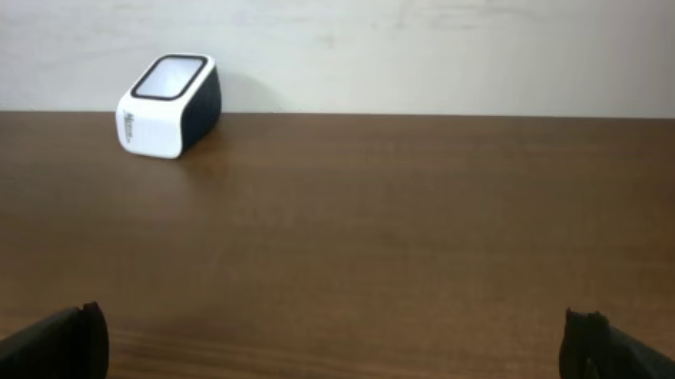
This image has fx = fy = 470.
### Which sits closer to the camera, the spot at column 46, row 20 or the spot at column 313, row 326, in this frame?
The spot at column 313, row 326

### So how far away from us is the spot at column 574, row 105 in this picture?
Around 23.6 inches

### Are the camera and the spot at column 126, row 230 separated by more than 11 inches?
Yes

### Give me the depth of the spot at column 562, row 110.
Around 23.8 inches

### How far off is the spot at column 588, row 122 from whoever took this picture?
Around 23.2 inches

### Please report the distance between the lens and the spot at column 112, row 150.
Around 21.8 inches

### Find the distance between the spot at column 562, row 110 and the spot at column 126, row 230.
Around 21.1 inches

